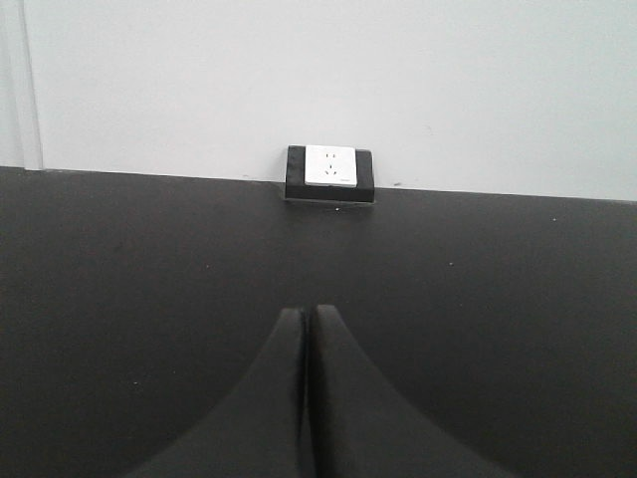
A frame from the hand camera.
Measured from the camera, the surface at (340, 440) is 7 cm away.
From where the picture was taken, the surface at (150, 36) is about 79 cm away.
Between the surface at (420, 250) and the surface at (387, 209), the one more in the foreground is the surface at (420, 250).
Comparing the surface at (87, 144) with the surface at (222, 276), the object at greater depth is the surface at (87, 144).
